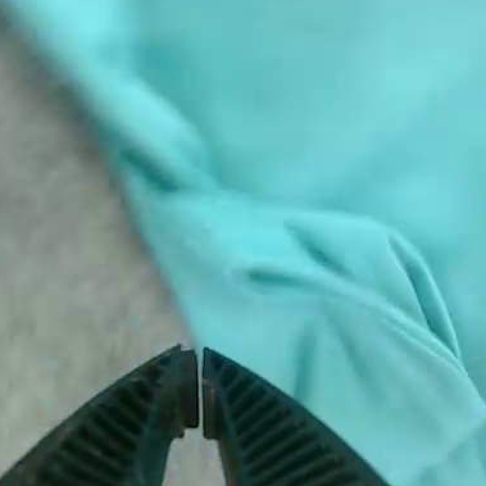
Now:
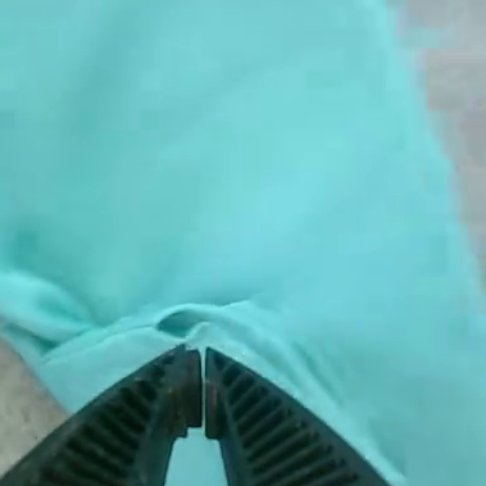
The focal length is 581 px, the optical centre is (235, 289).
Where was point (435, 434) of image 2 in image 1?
out of view
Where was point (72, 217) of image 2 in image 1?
[210, 33]
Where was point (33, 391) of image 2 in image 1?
[130, 225]
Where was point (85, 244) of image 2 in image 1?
[218, 67]
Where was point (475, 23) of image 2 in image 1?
out of view
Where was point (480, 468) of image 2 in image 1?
out of view
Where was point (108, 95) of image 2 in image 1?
out of view
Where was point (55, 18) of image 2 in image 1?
out of view
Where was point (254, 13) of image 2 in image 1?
out of view
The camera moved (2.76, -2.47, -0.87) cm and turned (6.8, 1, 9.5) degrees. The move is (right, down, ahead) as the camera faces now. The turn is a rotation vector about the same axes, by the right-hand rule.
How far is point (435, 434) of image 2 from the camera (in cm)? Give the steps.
In image 1: out of view, so can't triangulate
Depth by eye ≈ 18.8 cm
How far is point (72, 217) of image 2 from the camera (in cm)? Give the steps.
In image 1: (210, 33)
Lens distortion: small
With the camera's turn undone = (210, 33) rotated by (-6.8, -1, -9.5) degrees = (167, 119)
Disparity in y = 119 − 217 = -98 px
Pixels from centre = 119 − 289 = -170 px
Depth = (focal length × move down − pixels from centre × move ahead) ÷ disparity = (581 × (-2.47) − (-170) × (-0.87)) ÷ (-98) = (-1435.07 − 147.9) ÷ (-98) = -1582.97 ÷ (-98) = 16.2 cm
